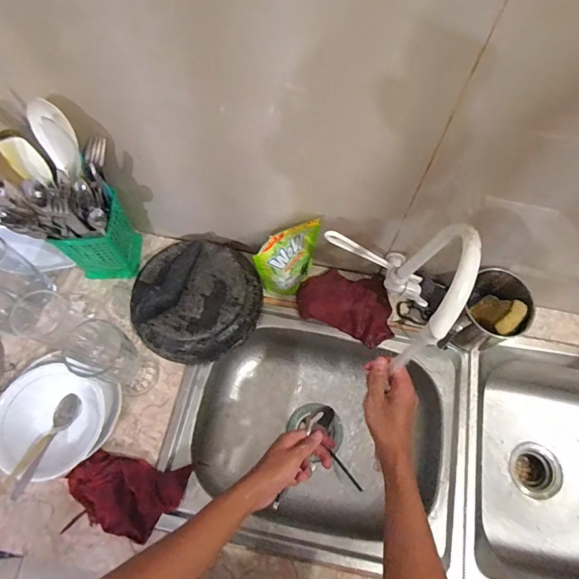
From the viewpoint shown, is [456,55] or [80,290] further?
[80,290]

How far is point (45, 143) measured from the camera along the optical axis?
586 mm

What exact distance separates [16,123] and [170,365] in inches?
17.41

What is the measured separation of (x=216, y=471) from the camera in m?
0.768

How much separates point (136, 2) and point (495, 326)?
675 millimetres

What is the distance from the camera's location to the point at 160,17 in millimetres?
521

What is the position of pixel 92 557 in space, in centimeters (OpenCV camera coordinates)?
(-30.3, 41.1, 63.7)

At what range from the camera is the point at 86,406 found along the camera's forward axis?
2.243 ft

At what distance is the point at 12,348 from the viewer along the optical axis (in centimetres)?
74.7

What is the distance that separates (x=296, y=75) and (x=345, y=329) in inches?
17.72

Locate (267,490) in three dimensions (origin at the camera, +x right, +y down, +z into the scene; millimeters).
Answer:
(-28, 261, 533)

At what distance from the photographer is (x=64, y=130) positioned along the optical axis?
569 millimetres

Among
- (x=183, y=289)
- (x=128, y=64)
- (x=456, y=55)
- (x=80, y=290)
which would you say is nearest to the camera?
(x=456, y=55)

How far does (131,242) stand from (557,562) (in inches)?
40.11

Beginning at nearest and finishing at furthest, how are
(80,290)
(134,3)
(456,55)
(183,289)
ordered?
(456,55)
(134,3)
(183,289)
(80,290)

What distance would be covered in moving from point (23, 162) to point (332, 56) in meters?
0.455

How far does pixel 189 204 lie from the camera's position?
31.46 inches

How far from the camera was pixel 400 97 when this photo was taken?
469 mm

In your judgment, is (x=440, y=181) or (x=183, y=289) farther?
(x=183, y=289)

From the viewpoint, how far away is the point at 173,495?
2.155ft

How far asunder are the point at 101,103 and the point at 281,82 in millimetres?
329

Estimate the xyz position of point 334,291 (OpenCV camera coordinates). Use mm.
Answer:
(81, 4, 752)
